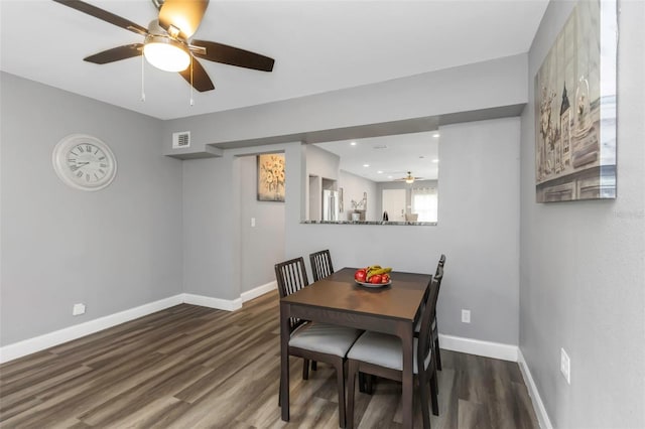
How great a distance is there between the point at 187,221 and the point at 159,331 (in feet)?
5.17

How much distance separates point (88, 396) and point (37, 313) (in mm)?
1279

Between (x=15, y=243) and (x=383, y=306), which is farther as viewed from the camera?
(x=15, y=243)

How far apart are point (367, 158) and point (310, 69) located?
3.99 metres

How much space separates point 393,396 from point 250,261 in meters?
2.92

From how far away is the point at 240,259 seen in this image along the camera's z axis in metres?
4.17

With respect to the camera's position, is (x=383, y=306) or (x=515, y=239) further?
(x=515, y=239)

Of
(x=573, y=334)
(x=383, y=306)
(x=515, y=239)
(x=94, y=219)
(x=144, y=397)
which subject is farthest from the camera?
(x=94, y=219)

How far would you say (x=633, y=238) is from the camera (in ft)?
2.93

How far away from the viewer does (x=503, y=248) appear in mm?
2627

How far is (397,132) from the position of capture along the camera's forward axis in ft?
10.4

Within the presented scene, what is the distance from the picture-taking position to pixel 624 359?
0.94 meters

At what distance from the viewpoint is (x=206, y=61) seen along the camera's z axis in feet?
8.05

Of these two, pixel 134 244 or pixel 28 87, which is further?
pixel 134 244

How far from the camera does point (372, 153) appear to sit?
5.94 m

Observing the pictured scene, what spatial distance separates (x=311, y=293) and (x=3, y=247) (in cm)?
276

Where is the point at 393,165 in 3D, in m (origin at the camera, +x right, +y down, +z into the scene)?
(1.75, -1.21, 7.44)

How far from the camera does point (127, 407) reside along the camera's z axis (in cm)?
202

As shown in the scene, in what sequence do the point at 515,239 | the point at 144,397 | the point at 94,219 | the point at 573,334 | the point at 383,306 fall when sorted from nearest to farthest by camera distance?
the point at 573,334 < the point at 383,306 < the point at 144,397 < the point at 515,239 < the point at 94,219

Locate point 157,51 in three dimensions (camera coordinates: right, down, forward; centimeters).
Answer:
(-88, -87, 162)

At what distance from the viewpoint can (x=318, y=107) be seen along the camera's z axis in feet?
10.1

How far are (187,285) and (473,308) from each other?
3.65m

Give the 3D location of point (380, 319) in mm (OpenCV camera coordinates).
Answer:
(317, 577, 1649)
